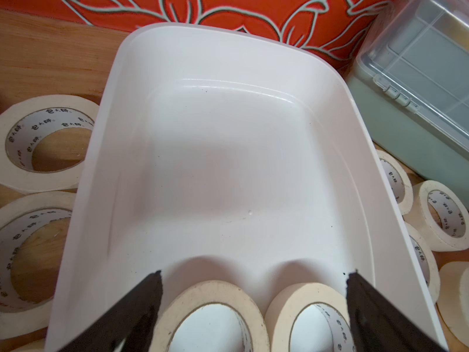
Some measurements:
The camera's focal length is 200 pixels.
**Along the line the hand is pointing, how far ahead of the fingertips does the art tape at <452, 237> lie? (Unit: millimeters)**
183 mm

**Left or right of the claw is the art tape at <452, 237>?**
right

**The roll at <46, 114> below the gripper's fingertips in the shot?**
no

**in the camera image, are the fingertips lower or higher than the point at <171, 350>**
higher

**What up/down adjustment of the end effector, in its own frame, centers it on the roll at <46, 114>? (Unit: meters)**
up by 0.039 m

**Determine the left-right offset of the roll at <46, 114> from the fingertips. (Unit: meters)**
left by 0.242 m

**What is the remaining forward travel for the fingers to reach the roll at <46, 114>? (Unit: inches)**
6.8 in

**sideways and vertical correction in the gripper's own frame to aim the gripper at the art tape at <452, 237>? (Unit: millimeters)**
right by 336 mm / down by 155 mm

